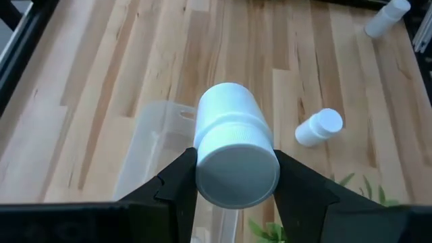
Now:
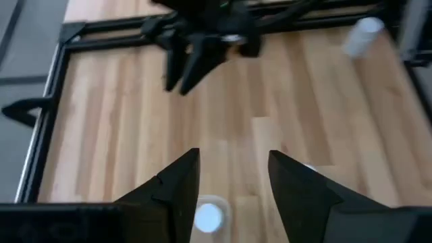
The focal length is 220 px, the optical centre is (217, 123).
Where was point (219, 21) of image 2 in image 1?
out of view
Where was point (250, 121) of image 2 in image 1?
[270, 71]
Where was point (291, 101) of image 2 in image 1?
[313, 62]
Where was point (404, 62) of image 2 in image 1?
[415, 53]
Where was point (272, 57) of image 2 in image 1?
[298, 19]
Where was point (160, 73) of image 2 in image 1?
[180, 5]
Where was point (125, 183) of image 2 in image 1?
[123, 104]
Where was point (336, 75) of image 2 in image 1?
[356, 50]
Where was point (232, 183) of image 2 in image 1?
hidden
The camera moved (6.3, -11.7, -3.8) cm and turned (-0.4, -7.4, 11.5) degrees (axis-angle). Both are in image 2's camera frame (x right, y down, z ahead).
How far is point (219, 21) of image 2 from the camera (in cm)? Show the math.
Same point in image 1: out of view, so can't triangulate
Depth: about 26.5 cm
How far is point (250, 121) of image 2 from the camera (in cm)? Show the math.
Same point in image 1: (270, 71)
Lens distortion: small
With the camera's turn undone = (270, 71) rotated by (0.4, 7.4, -11.5) degrees = (289, 55)
Parallax in y = 55 - 121 = -66 px
Pixels from centre = 55 - 123 = -68 px
Depth = (focal length * move down - pixels from centre * move ahead) / parallax = (220 * (-11.7) - (-68) * (-3.8)) / (-66) = (-2574 - 258.4) / (-66) = -2832.4 / (-66) = 42.9 cm
